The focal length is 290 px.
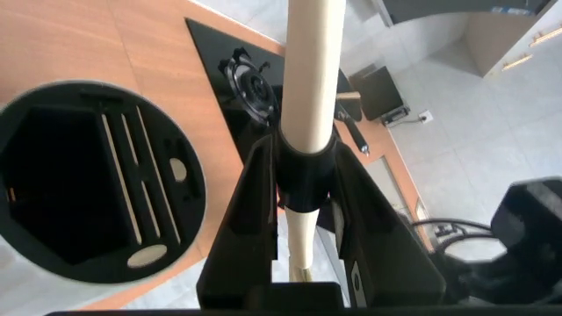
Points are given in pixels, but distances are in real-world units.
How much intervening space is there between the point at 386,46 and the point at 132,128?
1.602 metres

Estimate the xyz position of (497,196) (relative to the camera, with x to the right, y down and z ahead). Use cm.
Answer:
(137.2, 21.2, 177.6)

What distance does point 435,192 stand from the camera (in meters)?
1.946

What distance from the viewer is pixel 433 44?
5.733ft

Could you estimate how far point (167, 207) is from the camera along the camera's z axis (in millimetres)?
213

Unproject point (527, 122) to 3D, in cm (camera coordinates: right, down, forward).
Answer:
(148.7, -24.1, 168.9)

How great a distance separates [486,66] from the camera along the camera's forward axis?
1634 mm

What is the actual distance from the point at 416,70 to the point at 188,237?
2132 millimetres

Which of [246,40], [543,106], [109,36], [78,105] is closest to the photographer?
[78,105]

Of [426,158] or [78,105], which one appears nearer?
[78,105]

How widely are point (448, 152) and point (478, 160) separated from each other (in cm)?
17.7

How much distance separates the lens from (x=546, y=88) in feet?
5.382

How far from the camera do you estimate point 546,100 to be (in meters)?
1.643

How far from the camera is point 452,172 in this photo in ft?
6.201

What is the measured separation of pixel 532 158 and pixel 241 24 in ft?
6.073

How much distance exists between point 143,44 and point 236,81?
9.84 inches

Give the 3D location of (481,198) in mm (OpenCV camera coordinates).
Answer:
(1303, 234, 1822)

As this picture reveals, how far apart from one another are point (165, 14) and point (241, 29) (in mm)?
317

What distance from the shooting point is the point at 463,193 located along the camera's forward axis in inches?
73.57

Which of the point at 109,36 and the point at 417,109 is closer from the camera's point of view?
the point at 109,36

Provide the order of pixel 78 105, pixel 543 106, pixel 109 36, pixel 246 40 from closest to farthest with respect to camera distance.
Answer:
pixel 78 105 → pixel 109 36 → pixel 246 40 → pixel 543 106

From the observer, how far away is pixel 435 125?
1.918 metres

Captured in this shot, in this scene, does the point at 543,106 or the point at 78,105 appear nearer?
the point at 78,105
